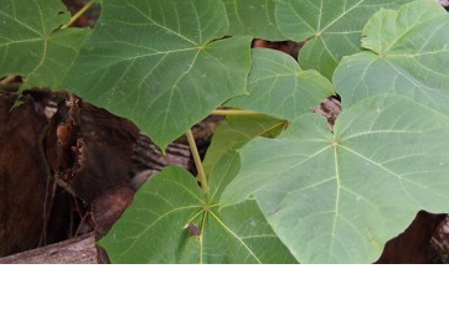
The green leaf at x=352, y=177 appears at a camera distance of 0.98 meters.
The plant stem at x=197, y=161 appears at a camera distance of 1.17 meters.
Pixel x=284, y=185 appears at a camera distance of 0.96 meters.
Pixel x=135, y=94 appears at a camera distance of 1.11 meters.
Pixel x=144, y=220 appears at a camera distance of 1.12 meters.
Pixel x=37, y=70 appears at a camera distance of 1.25 meters.
